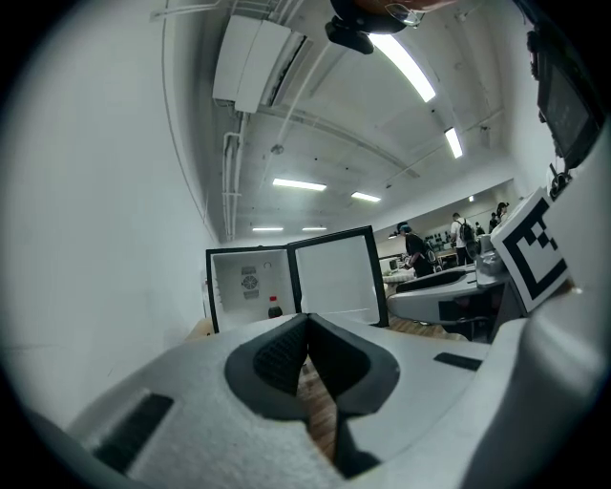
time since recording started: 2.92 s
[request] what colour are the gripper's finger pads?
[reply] the gripper's finger pads are black.
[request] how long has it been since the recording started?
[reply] it's been 2.92 seconds since the recording started.
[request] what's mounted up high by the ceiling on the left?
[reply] a big white box-shaped unit with pipes next to it
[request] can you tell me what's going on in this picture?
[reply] it's a fisheye view from a gripper facing an open white box with dark edges in a bright room, with a few people in the background on the right.
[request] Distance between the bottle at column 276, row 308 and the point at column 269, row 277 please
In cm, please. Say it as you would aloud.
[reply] Thirty-three centimetres.
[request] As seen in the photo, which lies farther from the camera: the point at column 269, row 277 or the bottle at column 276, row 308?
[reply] The point at column 269, row 277.
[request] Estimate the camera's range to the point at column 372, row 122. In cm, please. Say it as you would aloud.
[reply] Two hundred sixteen centimetres.
